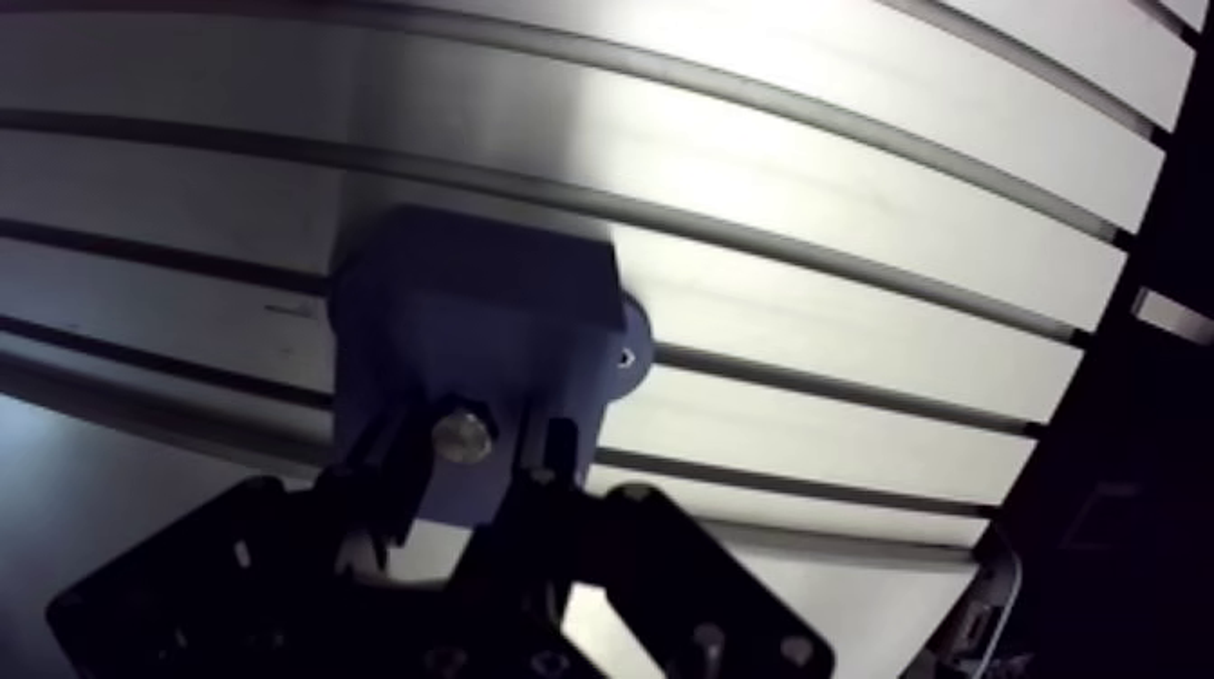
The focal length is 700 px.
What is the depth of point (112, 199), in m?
0.217
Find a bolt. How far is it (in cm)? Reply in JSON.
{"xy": [461, 437], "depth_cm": 18.1}
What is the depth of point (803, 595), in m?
0.306
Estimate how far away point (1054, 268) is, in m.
0.242
